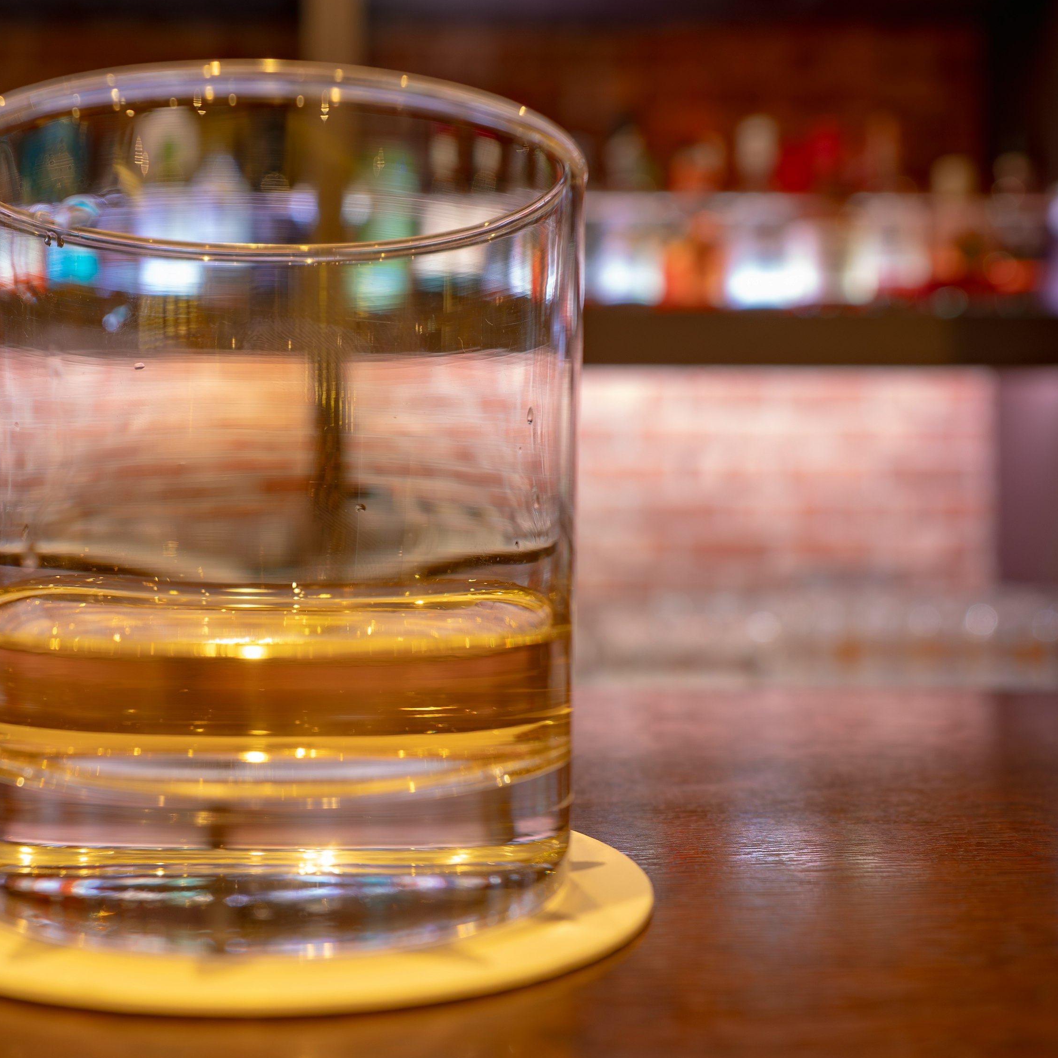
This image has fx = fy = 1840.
the depth at the clear glass tumbler seen at (255, 502) (inches)? Format: JSON
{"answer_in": 9.0}
How much distance lies between the glass rim seen at (260, 86) and the cream colored coaster seen at (233, 984), point to point (inches)? Format: JSON
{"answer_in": 4.2}
